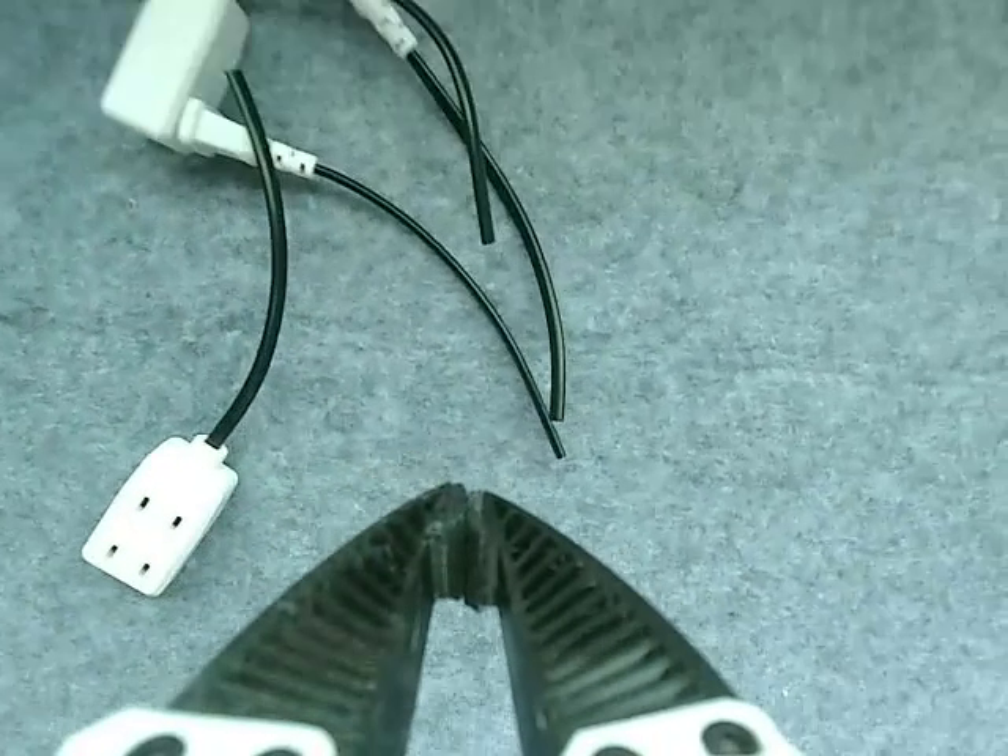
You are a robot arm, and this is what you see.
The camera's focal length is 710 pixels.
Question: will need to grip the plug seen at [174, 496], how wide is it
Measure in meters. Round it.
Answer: It's about 0.03 meters across.

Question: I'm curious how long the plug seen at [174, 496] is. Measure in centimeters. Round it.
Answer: 6 centimeters end to end.

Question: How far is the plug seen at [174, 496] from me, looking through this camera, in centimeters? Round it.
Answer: About 23 centimeters.

